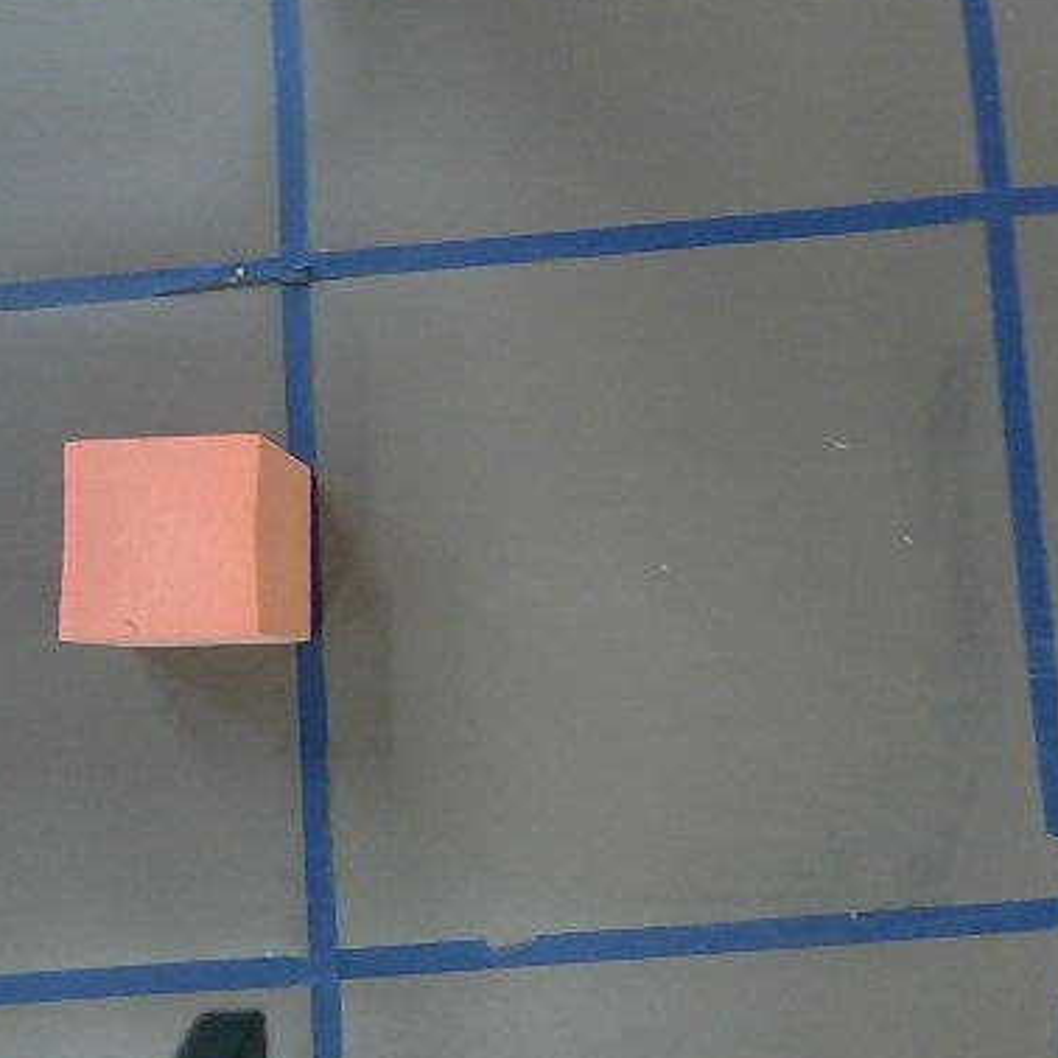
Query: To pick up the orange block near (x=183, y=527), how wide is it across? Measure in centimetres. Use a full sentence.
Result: The estimated width of the orange block near (x=183, y=527) is 7.7 cm.
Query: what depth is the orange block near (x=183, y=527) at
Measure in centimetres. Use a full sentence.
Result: Relative to the camera, the orange block near (x=183, y=527) sits at a depth of 38.6 cm.
